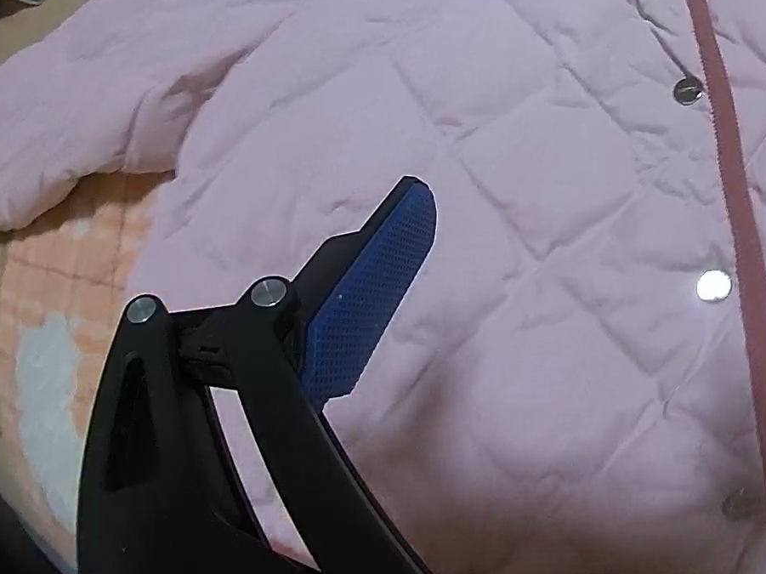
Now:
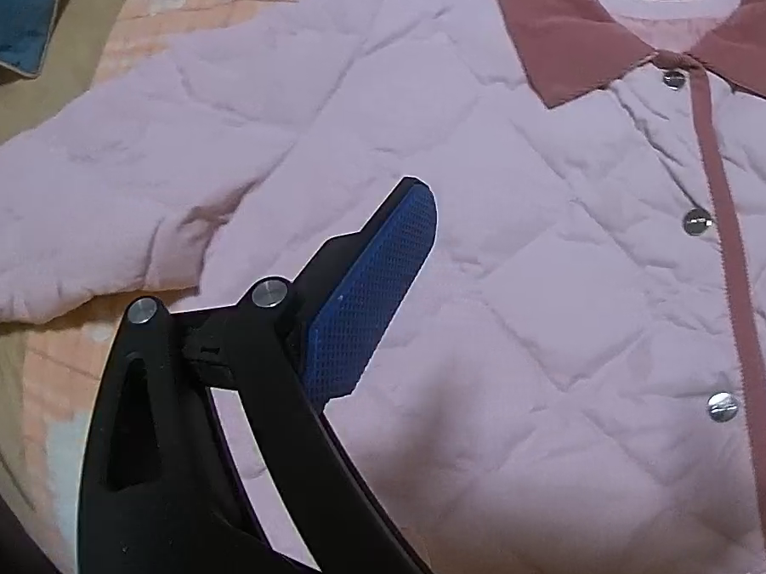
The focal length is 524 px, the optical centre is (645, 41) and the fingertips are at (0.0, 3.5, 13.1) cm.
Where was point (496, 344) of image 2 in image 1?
[470, 207]
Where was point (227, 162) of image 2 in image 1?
[219, 36]
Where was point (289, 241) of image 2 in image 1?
[271, 106]
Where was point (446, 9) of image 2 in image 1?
out of view
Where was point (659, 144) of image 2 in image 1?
[650, 15]
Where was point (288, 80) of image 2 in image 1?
out of view
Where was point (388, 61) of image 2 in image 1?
out of view
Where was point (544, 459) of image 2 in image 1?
[516, 332]
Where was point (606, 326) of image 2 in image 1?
[590, 189]
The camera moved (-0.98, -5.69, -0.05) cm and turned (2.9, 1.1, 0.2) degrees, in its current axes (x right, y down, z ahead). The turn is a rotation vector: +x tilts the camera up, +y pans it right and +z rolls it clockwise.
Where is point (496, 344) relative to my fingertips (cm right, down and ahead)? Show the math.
Same point in image 1: (470, 207)
Lens distortion: too large to triangulate
Estimated depth ≈ 20.1 cm
Right of the camera ≈ -6.7 cm
Down from the camera ≈ 13.7 cm
Offset = (right, down, depth) − fingertips = (-6.7, 13.7, 20.1) − (0.0, 3.5, 13.1) = (-6.7, 10.2, 7.0) cm
Between the fingers? no
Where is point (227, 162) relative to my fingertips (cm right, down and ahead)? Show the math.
Same point in image 1: (219, 36)
Lens distortion: too large to triangulate
Estimated depth ≈ 21.2 cm
Right of the camera ≈ -22.7 cm
Down from the camera ≈ 6.6 cm
Offset = (right, down, depth) − fingertips = (-22.7, 6.6, 21.2) − (0.0, 3.5, 13.1) = (-22.7, 3.1, 8.1) cm
Between the fingers? no
